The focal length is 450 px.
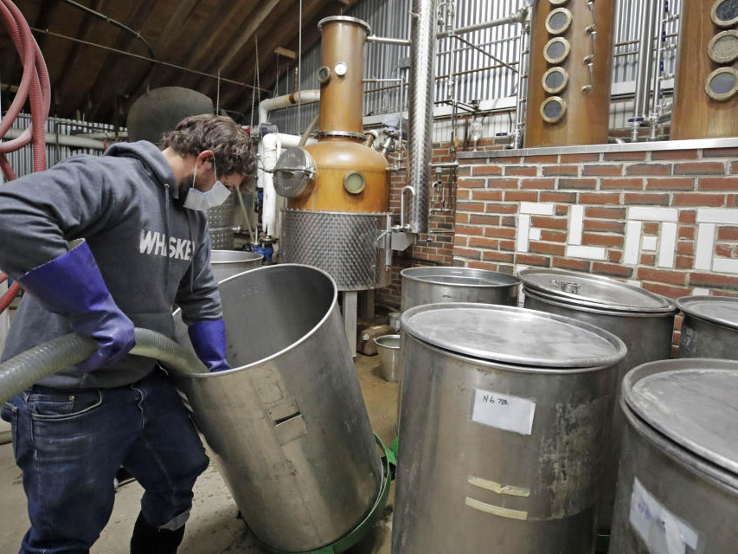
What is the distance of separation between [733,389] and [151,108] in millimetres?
4691

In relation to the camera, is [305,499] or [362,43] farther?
[362,43]

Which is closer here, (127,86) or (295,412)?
(295,412)

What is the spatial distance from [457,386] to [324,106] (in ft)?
10.7

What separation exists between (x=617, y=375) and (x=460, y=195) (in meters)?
1.74

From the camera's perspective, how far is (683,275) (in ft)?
6.36

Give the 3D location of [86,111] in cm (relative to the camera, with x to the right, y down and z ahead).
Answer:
(-450, -264, 718)

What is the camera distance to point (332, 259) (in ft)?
11.7

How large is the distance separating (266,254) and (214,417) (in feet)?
12.4

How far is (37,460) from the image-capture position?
1.11 meters

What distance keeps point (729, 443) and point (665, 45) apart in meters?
3.90

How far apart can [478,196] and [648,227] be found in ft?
2.84

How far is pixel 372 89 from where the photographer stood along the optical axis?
18.7 ft

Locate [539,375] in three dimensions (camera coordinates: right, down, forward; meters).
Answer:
(0.36, 0.21, 0.95)

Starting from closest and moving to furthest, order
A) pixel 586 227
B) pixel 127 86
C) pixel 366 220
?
1. pixel 586 227
2. pixel 366 220
3. pixel 127 86

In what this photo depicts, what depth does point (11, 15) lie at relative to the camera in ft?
7.02

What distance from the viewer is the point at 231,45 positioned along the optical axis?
21.3ft

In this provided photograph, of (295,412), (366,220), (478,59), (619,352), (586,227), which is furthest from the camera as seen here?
(478,59)

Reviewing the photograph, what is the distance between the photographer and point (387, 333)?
398 cm

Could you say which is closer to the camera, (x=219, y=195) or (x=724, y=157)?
(x=219, y=195)

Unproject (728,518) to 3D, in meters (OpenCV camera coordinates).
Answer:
(0.48, 0.32, 0.60)

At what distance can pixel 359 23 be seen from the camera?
143 inches

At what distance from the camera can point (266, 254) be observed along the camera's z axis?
4901 mm
